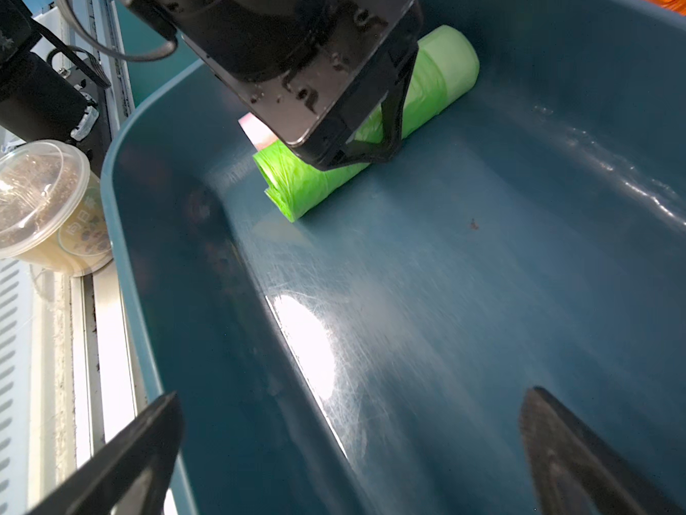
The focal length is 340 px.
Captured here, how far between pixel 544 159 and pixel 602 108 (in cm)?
3.5

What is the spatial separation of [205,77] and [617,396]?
0.27m

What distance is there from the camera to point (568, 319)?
17.2cm

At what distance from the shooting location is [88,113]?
11.99 inches

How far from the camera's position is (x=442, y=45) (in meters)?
0.21

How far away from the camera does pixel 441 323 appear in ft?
0.61

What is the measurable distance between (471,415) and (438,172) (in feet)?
0.42

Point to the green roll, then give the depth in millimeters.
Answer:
[303,179], 202 millimeters

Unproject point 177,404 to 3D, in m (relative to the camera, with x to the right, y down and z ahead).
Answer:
(-0.047, 0.038, 0.100)

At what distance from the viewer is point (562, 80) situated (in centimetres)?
18.8

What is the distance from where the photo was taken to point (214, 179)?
24.8 centimetres

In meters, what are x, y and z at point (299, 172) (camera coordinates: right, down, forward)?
(-0.026, -0.048, 0.201)

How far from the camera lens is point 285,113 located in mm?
123

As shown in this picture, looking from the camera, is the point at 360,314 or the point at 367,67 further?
the point at 360,314

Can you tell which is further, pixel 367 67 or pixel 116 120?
pixel 116 120

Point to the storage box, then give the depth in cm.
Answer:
(588, 90), 18.0 cm

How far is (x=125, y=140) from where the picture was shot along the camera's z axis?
0.635 feet

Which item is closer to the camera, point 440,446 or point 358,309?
point 440,446

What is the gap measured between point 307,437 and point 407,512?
5.3cm
